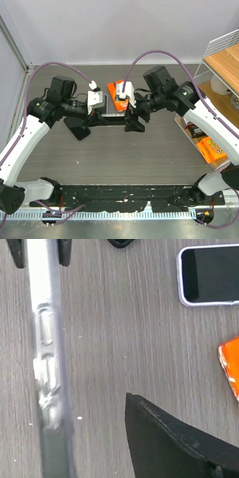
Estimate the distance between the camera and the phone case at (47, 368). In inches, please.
4 inches
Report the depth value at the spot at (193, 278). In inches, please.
18 inches
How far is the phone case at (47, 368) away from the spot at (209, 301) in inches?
15 inches
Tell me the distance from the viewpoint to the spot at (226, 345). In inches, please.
17 inches
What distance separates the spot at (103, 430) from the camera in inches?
17 inches
